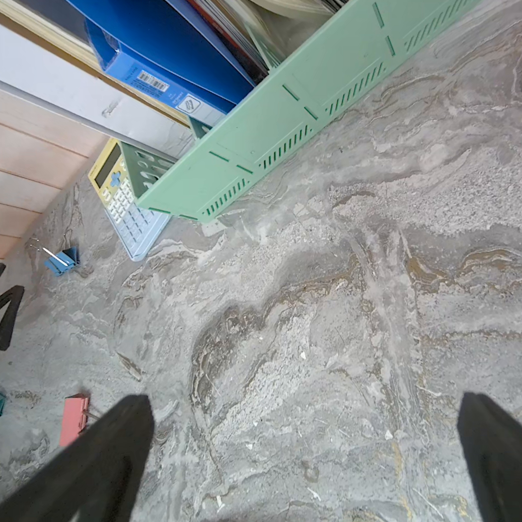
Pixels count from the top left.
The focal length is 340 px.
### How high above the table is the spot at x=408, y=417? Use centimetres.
0.0

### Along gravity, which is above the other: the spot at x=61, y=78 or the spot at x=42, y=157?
spot at x=61, y=78

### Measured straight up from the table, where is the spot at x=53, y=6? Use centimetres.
18.9

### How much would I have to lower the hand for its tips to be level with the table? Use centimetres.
18.6

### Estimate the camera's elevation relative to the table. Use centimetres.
27.7

